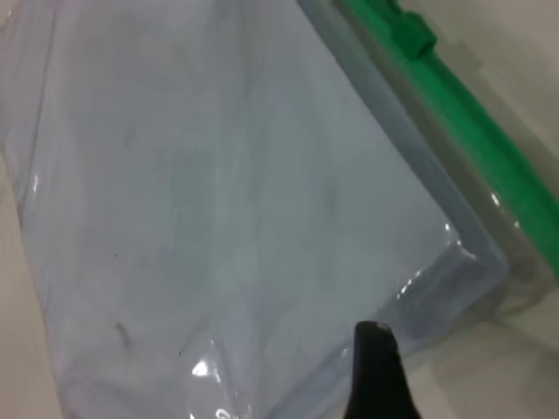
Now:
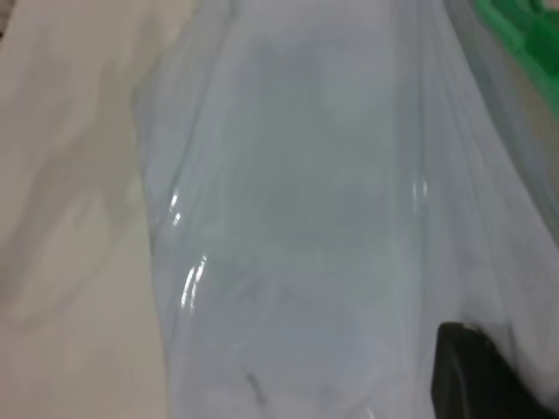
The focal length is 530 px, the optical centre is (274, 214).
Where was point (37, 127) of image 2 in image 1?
out of view
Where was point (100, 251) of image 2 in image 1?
out of view
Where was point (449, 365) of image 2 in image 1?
on the gripper
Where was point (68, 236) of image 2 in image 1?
out of view
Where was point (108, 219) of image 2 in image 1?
out of view
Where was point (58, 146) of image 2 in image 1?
out of view
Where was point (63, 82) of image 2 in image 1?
out of view
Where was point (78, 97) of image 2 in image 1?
out of view
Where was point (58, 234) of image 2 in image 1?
out of view
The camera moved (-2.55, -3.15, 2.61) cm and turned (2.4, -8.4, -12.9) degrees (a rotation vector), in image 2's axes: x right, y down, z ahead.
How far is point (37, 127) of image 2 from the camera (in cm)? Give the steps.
Same point in image 1: out of view, so can't triangulate
Depth ≈ 43.4 cm
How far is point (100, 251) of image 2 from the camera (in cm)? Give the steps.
Same point in image 1: out of view, so can't triangulate
Depth ≈ 31.1 cm
